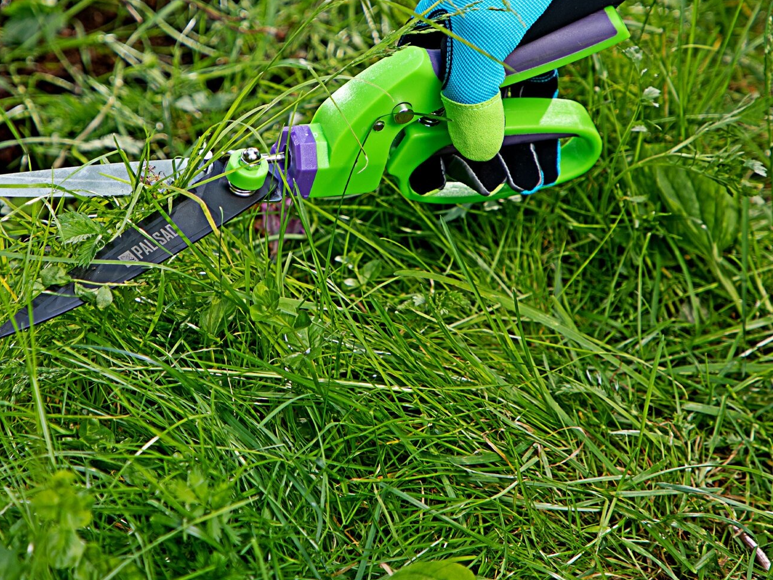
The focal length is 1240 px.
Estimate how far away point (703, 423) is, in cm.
61.1
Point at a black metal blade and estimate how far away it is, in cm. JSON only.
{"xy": [148, 245], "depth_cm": 55.6}
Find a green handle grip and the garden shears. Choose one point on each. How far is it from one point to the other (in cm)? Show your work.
Green handle grip: at (417, 125), depth ≈ 60.8 cm
Garden shears: at (324, 159), depth ≈ 58.2 cm
Difference across the image ≈ 4.9 cm
Depth difference = 60.8 − 58.2 = 2.6 cm
Straight-line distance = √(difference across the image² + depth difference²) = √(4.9² + 2.6²) = 5.5 cm
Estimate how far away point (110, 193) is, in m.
0.576
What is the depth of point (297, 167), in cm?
57.9
